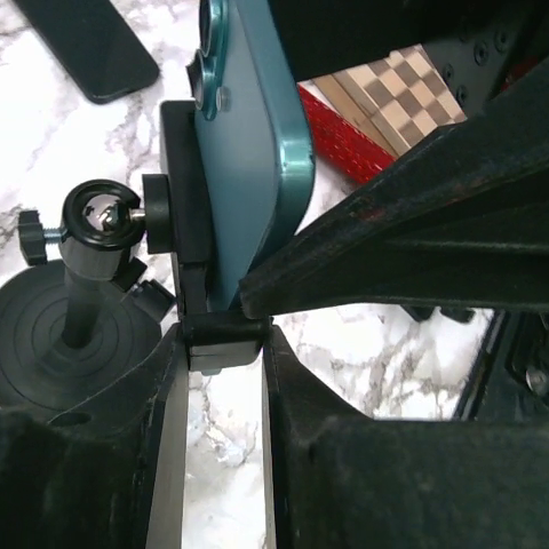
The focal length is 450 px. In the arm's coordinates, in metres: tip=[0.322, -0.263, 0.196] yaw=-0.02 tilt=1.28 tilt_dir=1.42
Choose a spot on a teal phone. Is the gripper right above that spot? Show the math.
Teal phone: pixel (251, 137)
Where the gripper would land: (228, 336)
Error right in the image ~ -0.020 m, ignoring height (the point only appears right of the landing spot because of the viewpoint)
Error up in the image ~ 0.024 m
Image right, in the arm's axes = (cos(yaw), sin(yaw)) = (cos(-0.02), sin(-0.02)) = (1.000, -0.020)
Image up, in the arm's axes = (-sin(yaw), cos(yaw)) = (0.020, 1.000)
Move = error right * image right + error up * image up = -0.020 * (1.000, -0.020) + 0.024 * (0.020, 1.000) = (-0.020, 0.024) m
Goal = tip + move = (0.322, -0.263) + (-0.020, 0.024) = (0.302, -0.239) m
Distance to move = sqrt((-0.020)**2 + 0.024**2) = 0.031 m
Lined up (within 0.02 m)? 0.031 >= 0.02, so no
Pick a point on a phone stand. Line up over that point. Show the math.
Phone stand: pixel (82, 269)
Where the gripper would land: (228, 336)
Error right in the image ~ -0.047 m
Error up in the image ~ 0.021 m
Image right, in the arm's axes = (cos(yaw), sin(yaw)) = (cos(-0.02), sin(-0.02)) = (1.000, -0.020)
Image up, in the arm's axes = (-sin(yaw), cos(yaw)) = (0.020, 1.000)
Move = error right * image right + error up * image up = -0.047 * (1.000, -0.020) + 0.021 * (0.020, 1.000) = (-0.047, 0.022) m
Goal = tip + move = (0.322, -0.263) + (-0.047, 0.022) = (0.275, -0.241) m
Distance to move = sqrt((-0.047)**2 + 0.022**2) = 0.052 m
Lined up to begin with (within 0.02 m)? 0.052 >= 0.02, so no
